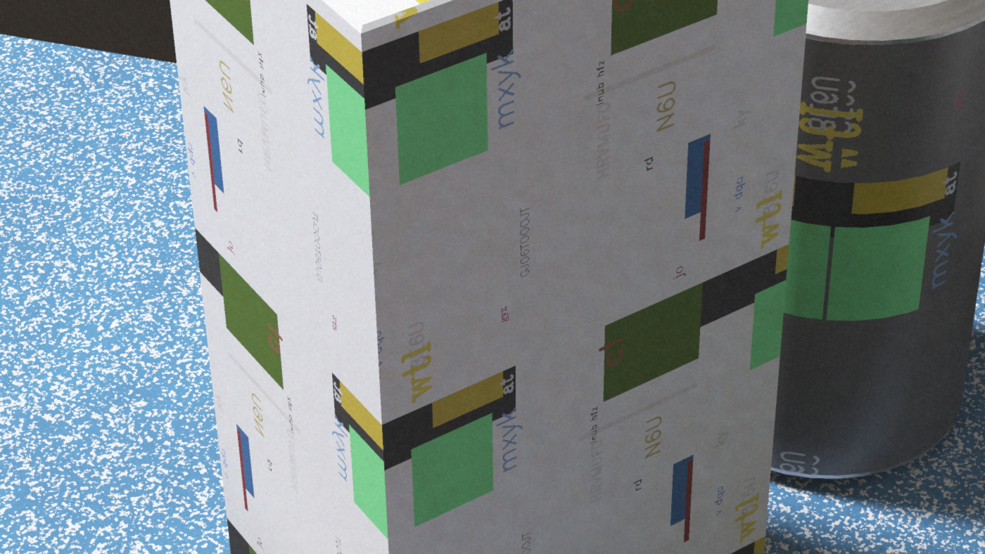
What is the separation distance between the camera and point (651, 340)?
0.43m

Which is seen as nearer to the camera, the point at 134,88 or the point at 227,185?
the point at 227,185

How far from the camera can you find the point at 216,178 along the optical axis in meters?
0.43

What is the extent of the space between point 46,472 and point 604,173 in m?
0.20

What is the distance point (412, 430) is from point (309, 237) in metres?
0.04

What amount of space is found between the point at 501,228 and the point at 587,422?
0.05 m

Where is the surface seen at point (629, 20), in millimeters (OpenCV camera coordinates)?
(21, -40, 386)

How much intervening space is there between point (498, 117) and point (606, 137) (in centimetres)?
2.4

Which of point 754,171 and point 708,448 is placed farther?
point 708,448

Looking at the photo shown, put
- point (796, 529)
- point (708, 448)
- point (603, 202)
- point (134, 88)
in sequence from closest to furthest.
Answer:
point (603, 202) → point (708, 448) → point (796, 529) → point (134, 88)

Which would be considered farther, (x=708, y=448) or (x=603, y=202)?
(x=708, y=448)

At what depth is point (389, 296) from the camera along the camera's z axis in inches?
15.29

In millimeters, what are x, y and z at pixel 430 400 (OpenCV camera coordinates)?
(-10, 20, 407)

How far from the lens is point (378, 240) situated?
0.38 meters

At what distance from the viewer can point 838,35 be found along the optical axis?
0.47 m

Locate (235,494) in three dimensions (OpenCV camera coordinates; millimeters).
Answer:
(-50, 43, 481)

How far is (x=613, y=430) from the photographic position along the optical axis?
439 millimetres

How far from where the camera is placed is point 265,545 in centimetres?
47.7

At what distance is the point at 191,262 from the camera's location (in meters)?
0.61

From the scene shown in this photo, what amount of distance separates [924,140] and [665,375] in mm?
83

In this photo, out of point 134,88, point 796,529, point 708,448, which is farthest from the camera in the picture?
point 134,88

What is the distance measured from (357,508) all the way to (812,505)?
0.477ft

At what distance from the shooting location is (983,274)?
1.970ft
